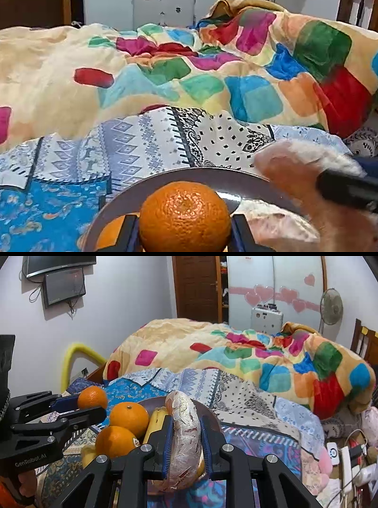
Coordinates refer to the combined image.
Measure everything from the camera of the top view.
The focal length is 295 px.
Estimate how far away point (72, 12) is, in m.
1.743
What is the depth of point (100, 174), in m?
0.399
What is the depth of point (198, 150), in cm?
40.8
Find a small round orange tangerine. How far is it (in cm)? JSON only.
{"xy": [184, 225], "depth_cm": 10.1}
